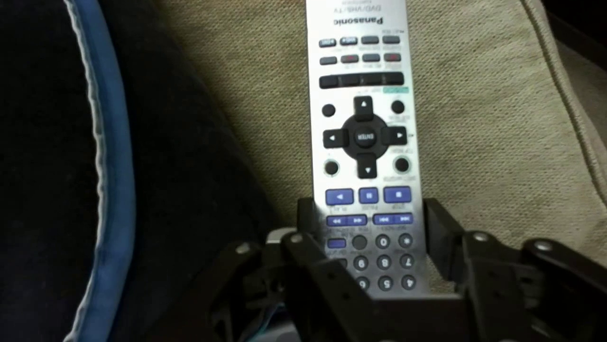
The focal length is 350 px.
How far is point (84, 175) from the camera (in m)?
0.150
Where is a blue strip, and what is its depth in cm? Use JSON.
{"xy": [116, 233], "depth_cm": 15.3}
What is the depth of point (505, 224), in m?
0.284
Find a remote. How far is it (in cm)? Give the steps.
Location: (365, 162)
Endpoints: (312, 152), (417, 143)
Span in pixels = sqrt((417 - 312)^2 + (152 - 143)^2) = 105 px
Real span: about 5.1 cm
Depth = focal length * real span / span in pixels = 350 * 5.1 / 105 = 17.0 cm
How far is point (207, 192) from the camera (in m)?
0.201
